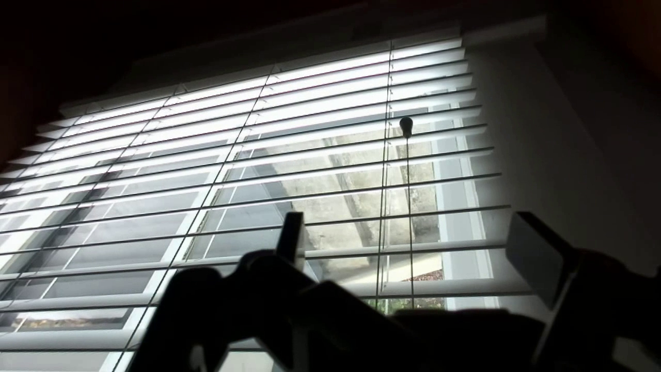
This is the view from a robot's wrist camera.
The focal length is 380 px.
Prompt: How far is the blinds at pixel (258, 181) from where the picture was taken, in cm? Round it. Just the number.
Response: 50

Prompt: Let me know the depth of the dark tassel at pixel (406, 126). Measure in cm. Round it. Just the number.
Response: 48

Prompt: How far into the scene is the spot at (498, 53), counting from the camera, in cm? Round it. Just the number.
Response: 64

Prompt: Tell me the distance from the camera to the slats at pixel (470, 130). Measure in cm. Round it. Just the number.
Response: 45

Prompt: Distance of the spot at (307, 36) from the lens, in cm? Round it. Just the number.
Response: 113

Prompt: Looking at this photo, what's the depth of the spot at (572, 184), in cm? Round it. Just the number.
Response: 39

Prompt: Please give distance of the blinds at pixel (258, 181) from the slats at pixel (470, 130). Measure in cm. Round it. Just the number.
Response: 27

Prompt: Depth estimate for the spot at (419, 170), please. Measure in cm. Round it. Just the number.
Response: 44

